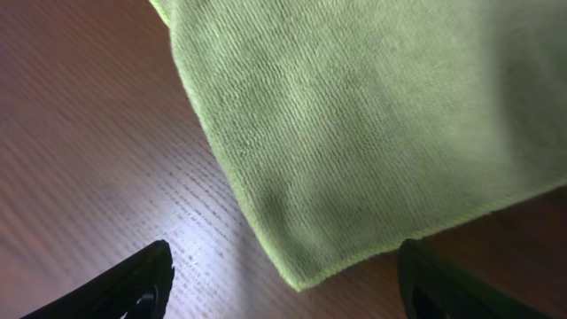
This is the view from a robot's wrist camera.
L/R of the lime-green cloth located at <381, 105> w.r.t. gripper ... Right.
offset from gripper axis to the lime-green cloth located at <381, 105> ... 0.048 meters right and 0.037 meters up.
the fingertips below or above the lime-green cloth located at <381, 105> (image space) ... Below.
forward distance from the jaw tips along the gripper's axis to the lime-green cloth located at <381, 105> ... 0.064 meters.
